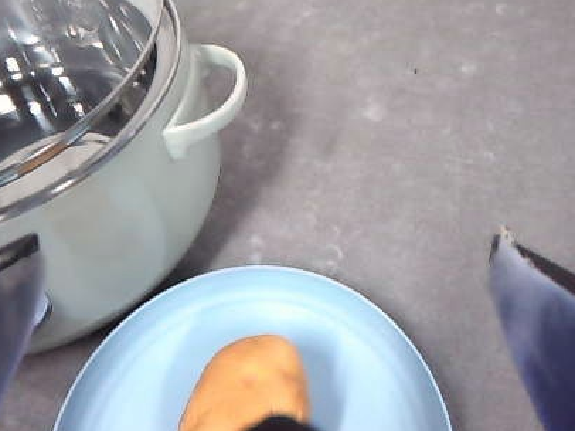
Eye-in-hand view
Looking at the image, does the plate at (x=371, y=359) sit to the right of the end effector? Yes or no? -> yes
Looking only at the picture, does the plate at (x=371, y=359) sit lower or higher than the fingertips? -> lower
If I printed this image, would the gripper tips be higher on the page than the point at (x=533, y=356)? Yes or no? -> yes
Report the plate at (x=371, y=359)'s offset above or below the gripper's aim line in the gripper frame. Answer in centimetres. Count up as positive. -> -17.7
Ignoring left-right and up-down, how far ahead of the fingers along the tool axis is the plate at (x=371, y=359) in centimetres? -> 17.1
